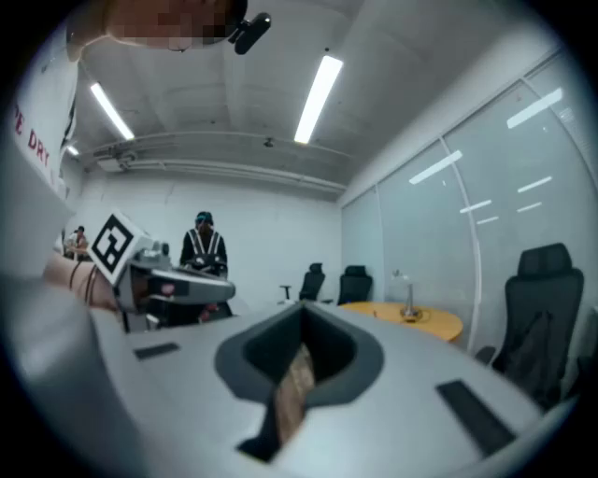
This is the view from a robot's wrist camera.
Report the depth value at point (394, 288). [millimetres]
Looks like 1472 millimetres.
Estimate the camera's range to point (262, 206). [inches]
Point (262, 206) sits about 111 inches away.
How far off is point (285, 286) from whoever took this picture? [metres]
That's 2.33 metres.
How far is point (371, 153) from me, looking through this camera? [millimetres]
Looks like 2067 millimetres.
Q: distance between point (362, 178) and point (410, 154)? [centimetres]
Roughly 102 centimetres.
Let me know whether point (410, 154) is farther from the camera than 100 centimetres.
Yes
